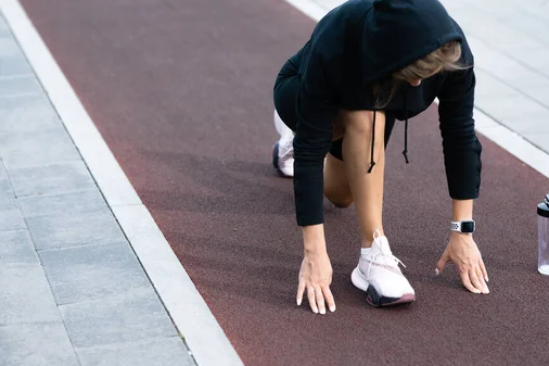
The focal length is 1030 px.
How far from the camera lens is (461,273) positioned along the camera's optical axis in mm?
4287

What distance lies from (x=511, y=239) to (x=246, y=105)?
100 inches

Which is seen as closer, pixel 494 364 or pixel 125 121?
pixel 494 364

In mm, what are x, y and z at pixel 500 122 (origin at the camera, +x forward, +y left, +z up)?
(6423, -1415, 380)

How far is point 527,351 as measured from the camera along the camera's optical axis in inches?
151

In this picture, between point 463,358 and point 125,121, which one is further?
point 125,121

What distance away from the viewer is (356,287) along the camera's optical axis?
4.33 meters

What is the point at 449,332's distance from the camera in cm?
396

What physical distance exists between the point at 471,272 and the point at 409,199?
108 centimetres

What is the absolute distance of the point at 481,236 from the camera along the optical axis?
4.84 m

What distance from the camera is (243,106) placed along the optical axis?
6836 mm

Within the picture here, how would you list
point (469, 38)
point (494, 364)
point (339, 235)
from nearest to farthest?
point (494, 364) → point (339, 235) → point (469, 38)

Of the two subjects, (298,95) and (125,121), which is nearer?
(298,95)

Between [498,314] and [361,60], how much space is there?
3.91 feet

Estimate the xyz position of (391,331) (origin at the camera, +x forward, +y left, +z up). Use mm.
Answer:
(3981, -451, -575)

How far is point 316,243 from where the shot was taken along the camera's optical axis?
398 centimetres

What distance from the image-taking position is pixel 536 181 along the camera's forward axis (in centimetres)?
550

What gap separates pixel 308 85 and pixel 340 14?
0.96ft

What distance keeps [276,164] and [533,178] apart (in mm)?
1396

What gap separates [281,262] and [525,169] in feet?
5.85

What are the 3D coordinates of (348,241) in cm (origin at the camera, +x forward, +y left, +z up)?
(481, -35, -27)

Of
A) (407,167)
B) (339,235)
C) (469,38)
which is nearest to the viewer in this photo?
(339,235)

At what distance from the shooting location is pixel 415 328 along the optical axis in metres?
4.01
